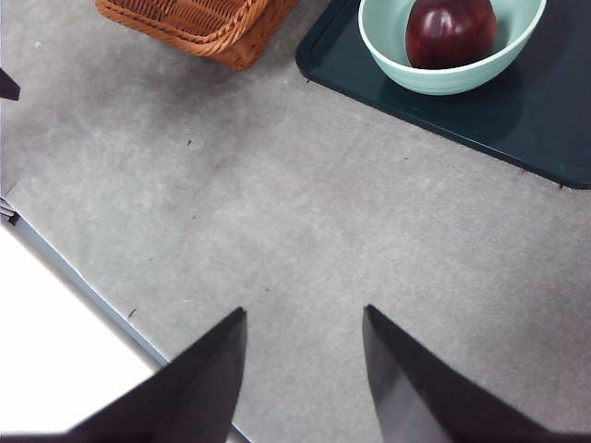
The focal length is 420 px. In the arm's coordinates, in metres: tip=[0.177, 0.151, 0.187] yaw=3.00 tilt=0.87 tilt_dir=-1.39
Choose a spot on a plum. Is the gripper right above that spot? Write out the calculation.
Plum: at (450, 30)
Where the gripper would land: (392, 373)
Offset right in the picture ~ 0.065 m
Offset up in the picture ~ 0.206 m
Picture right, in the arm's axes = (cos(yaw), sin(yaw)) = (cos(3.00), sin(3.00)) = (-0.990, 0.141)
Picture up, in the arm's axes = (-sin(yaw), cos(yaw)) = (-0.141, -0.990)
Move = offset right * picture right + offset up * picture up = 0.065 * (-0.990, 0.141) + 0.206 * (-0.141, -0.990) = (-0.093, -0.195) m
Goal = tip + move = (0.177, 0.151) + (-0.093, -0.195) = (0.084, -0.044) m
Length of the move = sqrt((-0.093)**2 + (-0.195)**2) = 0.216 m
Lined up (within 0.02 m)? 0.216 >= 0.02, so no
